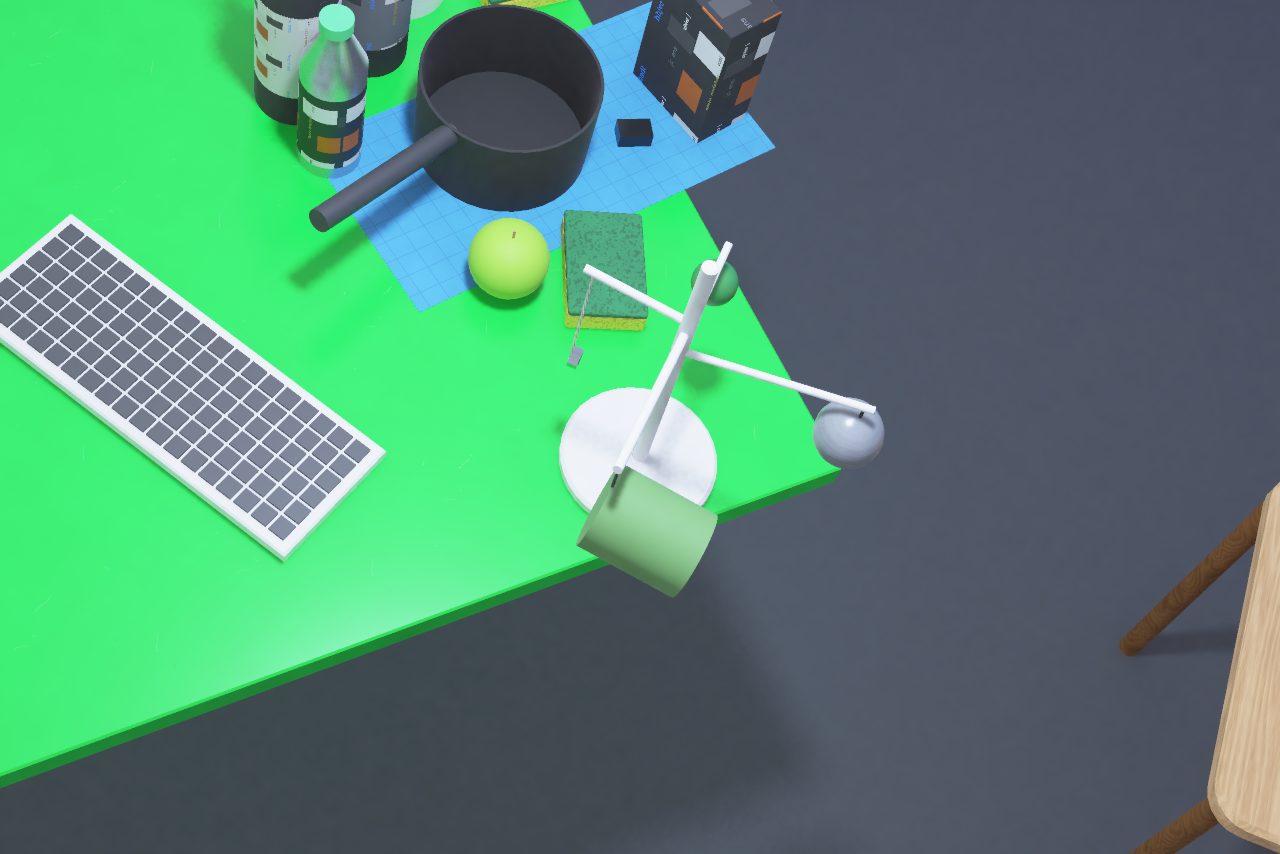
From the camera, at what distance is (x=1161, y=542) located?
2624 mm

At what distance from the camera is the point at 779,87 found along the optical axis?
2893mm

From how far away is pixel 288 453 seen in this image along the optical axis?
1602mm

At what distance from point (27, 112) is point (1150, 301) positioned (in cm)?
170.3

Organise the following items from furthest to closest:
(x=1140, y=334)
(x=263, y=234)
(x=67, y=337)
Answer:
1. (x=1140, y=334)
2. (x=263, y=234)
3. (x=67, y=337)

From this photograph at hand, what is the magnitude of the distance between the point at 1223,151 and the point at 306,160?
1749 millimetres

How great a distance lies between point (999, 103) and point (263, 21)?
5.131 feet

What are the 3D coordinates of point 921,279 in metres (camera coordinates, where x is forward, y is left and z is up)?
(2.767, -0.408, 0.214)

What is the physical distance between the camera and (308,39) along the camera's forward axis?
1682mm

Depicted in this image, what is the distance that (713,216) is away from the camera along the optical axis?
9.039 feet

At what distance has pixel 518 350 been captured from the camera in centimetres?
171.0

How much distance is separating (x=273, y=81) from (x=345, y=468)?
15.03 inches

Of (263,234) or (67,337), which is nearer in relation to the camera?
(67,337)

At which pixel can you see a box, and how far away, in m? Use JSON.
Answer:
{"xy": [705, 59], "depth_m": 1.771}

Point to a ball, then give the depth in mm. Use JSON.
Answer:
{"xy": [847, 436], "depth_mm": 1486}

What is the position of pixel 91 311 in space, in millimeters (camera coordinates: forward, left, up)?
(1637, 470, 99)

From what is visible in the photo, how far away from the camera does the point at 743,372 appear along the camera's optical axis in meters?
1.496

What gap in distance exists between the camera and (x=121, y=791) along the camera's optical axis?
7.250ft

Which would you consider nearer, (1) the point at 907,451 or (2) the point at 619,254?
(2) the point at 619,254
